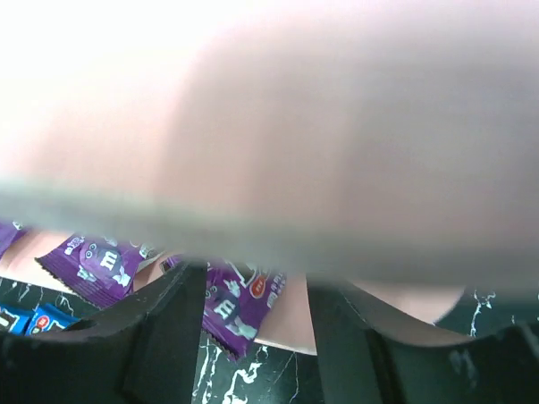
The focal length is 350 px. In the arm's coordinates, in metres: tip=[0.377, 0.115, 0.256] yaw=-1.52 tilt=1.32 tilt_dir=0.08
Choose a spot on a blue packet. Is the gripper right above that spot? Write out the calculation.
Blue packet: at (4, 317)
Where the gripper would land: (260, 282)
Error right in the picture ~ -0.307 m
Error up in the picture ~ 0.021 m (measured in the arm's xy plane; from this camera angle, the point appears below the landing spot)
Picture right, in the arm's axes = (cos(yaw), sin(yaw)) = (cos(-1.52), sin(-1.52)) = (0.051, -0.999)
Picture up, in the arm's axes = (-sin(yaw), cos(yaw)) = (0.999, 0.051)
Move = error right * picture right + error up * picture up = -0.307 * (0.051, -0.999) + 0.021 * (0.999, 0.051) = (0.005, 0.308) m
Goal = tip + move = (0.377, 0.115) + (0.005, 0.308) = (0.382, 0.423) m
Length of the move = sqrt(0.005**2 + 0.308**2) = 0.308 m
Lined up (within 0.02 m)? 0.308 >= 0.02, so no
